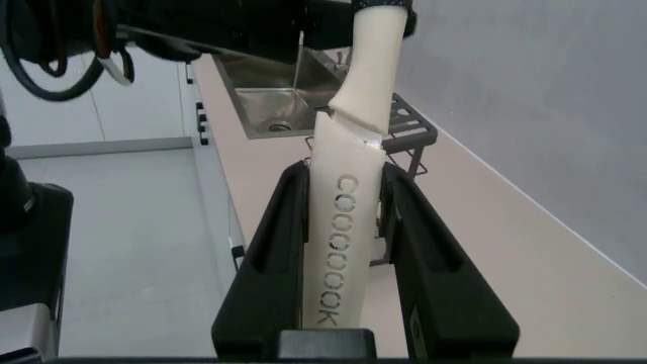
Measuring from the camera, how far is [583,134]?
0.58m

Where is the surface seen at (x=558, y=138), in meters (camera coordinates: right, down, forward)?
(0.458, -0.089, 0.625)

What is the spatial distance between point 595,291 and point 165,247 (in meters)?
1.37

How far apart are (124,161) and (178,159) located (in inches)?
10.33

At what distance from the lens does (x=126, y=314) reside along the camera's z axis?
1.13 metres

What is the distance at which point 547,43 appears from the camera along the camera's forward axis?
24.03 inches

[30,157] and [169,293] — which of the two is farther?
[30,157]

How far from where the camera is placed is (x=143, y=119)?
163.3 centimetres

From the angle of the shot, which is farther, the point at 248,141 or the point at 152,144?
the point at 152,144

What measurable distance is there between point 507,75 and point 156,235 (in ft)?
4.52

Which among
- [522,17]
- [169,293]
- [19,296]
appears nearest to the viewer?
[19,296]

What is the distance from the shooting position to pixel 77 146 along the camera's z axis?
1.65 metres

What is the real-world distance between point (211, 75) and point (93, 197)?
1062 mm

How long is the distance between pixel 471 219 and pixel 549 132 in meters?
0.27

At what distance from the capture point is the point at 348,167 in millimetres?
107

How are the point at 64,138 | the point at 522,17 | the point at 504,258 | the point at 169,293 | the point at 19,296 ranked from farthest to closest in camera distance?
the point at 64,138
the point at 169,293
the point at 522,17
the point at 504,258
the point at 19,296

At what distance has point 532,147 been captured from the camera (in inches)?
26.81

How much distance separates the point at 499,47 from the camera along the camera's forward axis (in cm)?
70.4

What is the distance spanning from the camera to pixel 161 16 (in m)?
0.15

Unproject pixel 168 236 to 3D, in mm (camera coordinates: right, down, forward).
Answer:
(-648, 221, 1390)

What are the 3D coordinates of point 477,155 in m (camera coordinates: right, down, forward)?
(0.349, -0.064, 0.727)

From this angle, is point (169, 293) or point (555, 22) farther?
point (169, 293)

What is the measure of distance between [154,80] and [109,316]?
1.04 metres
